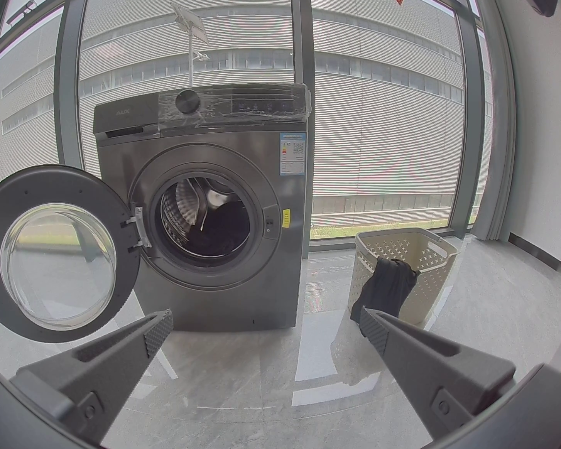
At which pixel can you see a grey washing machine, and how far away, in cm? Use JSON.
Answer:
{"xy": [277, 262], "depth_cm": 61.4}

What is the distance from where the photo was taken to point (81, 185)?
32.3cm

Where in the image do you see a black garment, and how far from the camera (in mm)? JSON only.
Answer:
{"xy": [384, 287], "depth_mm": 569}

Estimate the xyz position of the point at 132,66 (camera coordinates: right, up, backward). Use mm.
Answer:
(-848, 923, -772)

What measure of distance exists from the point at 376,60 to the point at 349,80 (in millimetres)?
249

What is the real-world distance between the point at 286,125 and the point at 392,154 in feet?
3.451

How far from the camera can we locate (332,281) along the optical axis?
1046mm

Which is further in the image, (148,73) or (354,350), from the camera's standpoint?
(148,73)

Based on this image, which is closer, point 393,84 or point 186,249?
point 186,249

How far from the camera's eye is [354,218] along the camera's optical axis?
53.20 inches

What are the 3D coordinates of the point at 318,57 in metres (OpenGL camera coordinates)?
(0.234, 0.919, -0.895)

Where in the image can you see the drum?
(213,221)

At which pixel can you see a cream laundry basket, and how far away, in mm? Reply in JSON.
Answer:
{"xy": [423, 255], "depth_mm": 805}

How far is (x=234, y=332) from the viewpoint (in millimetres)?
721

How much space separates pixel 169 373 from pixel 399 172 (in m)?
1.645

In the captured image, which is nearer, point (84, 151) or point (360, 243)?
point (360, 243)

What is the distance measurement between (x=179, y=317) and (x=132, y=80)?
50.75 inches

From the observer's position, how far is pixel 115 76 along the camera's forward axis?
0.769 m

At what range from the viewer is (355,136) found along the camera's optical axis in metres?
1.113

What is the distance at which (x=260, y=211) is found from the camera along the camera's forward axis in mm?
552

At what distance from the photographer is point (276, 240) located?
585 mm
